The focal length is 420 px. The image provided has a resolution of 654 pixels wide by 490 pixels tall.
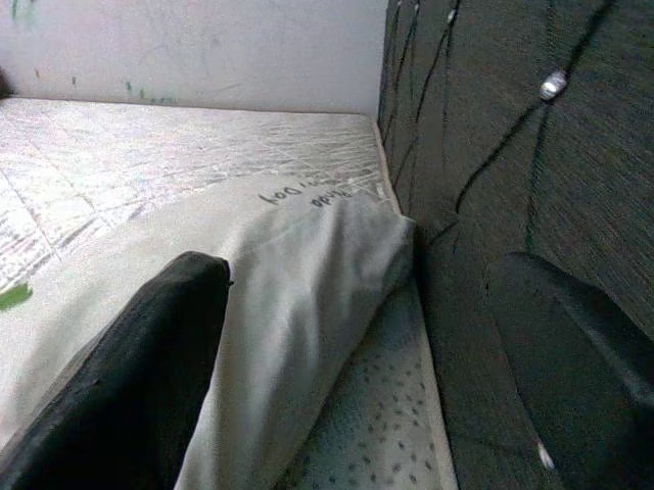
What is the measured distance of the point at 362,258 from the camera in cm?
47.5

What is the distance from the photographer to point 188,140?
3.613ft

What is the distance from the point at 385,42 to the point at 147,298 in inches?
49.39

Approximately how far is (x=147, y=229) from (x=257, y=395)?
215 millimetres

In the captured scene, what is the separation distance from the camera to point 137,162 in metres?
0.968

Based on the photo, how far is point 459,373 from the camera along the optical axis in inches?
15.24

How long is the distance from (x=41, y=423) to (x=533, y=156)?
29.1cm

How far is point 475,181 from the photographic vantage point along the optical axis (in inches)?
14.85

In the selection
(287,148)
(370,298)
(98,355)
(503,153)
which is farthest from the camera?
(287,148)

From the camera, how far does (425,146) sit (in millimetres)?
595

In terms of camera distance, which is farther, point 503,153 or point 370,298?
point 370,298

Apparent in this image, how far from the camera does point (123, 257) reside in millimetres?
376

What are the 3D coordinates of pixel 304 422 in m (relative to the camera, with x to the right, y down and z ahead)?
(-0.020, 0.150, 0.344)

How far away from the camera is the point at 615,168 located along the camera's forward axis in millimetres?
196

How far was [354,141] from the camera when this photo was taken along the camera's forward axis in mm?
1125

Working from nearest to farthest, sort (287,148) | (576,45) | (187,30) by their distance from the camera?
(576,45) < (287,148) < (187,30)

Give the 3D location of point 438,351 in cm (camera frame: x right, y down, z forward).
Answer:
(12.2, 12.3, 46.1)

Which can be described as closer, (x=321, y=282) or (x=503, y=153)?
(x=503, y=153)

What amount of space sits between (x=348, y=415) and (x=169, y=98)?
1264mm

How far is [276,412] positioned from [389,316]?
26.9 cm

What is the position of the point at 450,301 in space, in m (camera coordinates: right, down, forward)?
(0.126, 0.063, 0.432)

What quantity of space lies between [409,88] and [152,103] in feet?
3.215

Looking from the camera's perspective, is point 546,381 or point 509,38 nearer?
point 546,381
